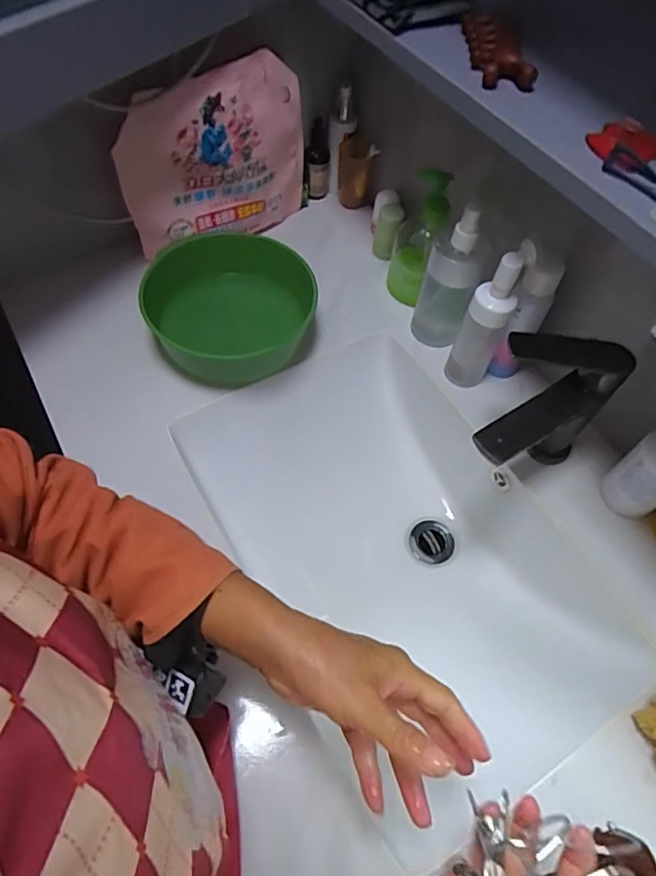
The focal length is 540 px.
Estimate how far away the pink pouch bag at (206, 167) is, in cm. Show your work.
Edge pixels: (121, 193), (302, 124)
Real span ≈ 25.2 cm
Apparent span = √((302 - 121)² + (193 - 124)²) = 194 px
Distance = focal length · real span / apparent span = 540 · 25.2 / 194 = 70.1 cm
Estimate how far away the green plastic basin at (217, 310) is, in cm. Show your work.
Edge pixels: (138, 302), (318, 302)
Real span ≈ 22.0 cm
Apparent span = 318 - 138 = 180 px
Distance = focal length · real span / apparent span = 540 · 22.0 / 180 = 66.0 cm
